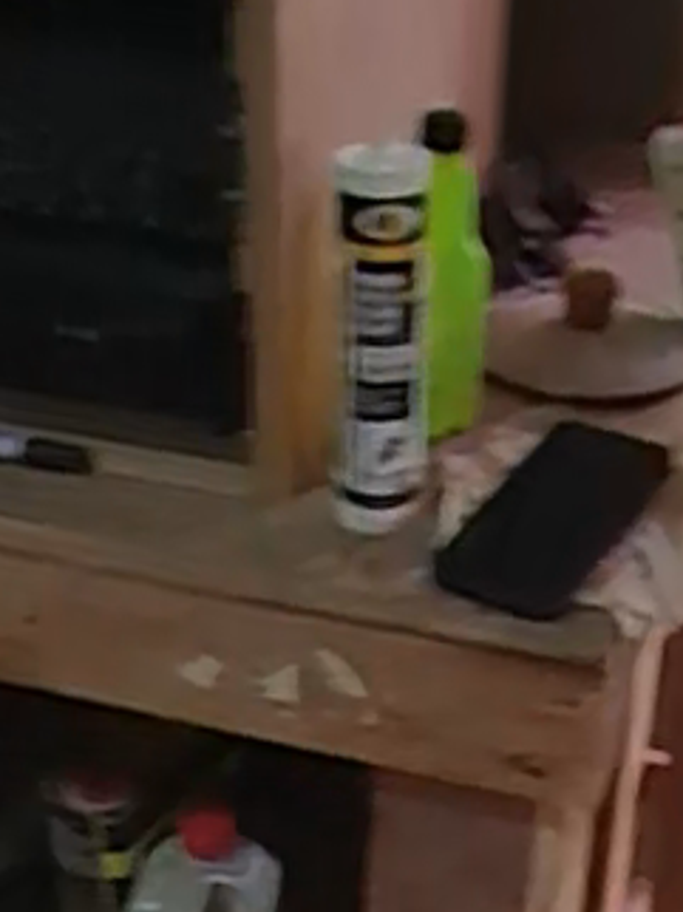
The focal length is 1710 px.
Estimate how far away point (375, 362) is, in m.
0.91
